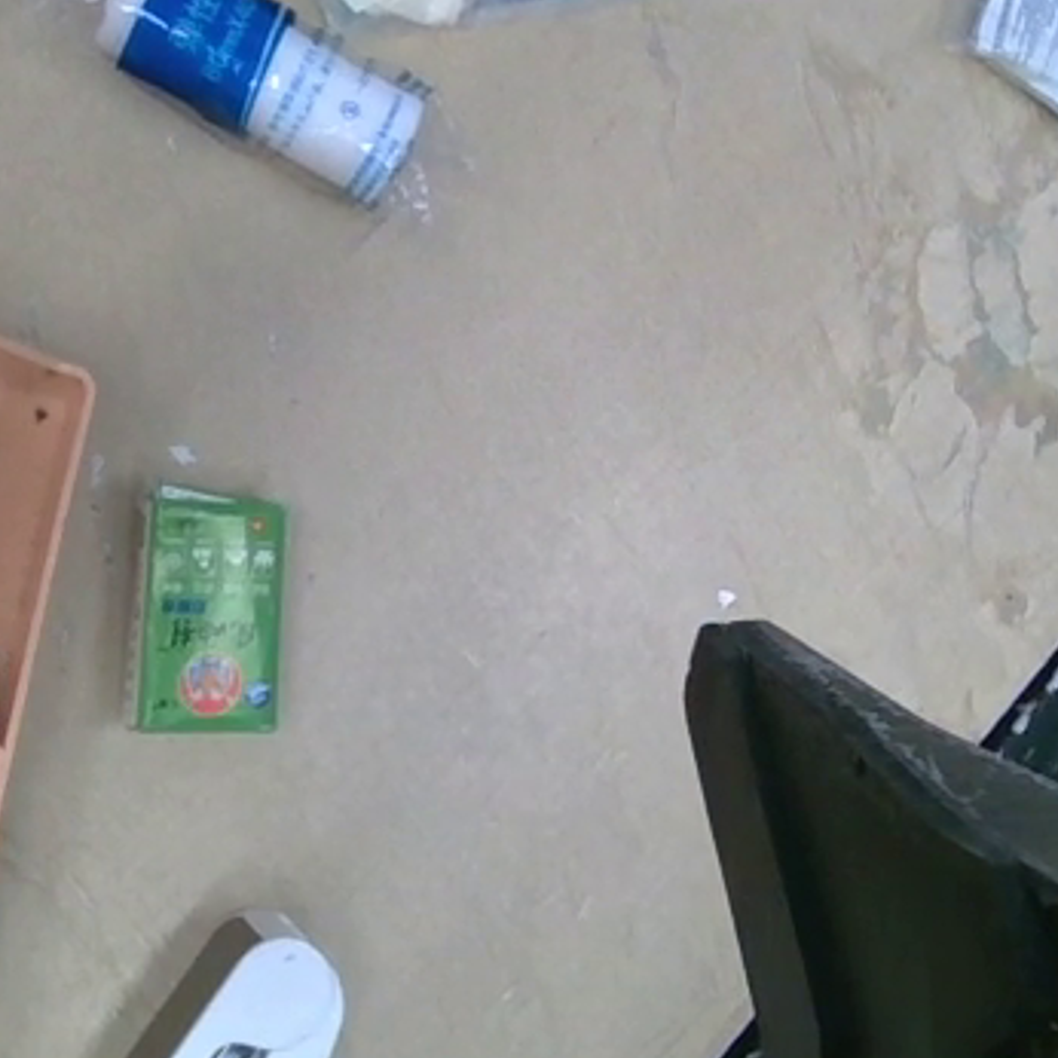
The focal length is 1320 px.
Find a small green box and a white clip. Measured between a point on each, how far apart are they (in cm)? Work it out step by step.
Small green box: at (209, 603), depth ~ 31.7 cm
White clip: at (246, 1028), depth ~ 30.4 cm
Difference in the image plane ~ 9.8 cm
Depth difference = 31.7 - 30.4 = 1.3 cm
Straight-line distance = sqrt(difference in the image plane**2 + depth difference**2) = sqrt(9.8**2 + 1.3**2) = 9.9 cm
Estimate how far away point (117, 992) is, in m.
0.320
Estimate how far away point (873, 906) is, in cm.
10.5
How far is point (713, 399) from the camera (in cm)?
39.4
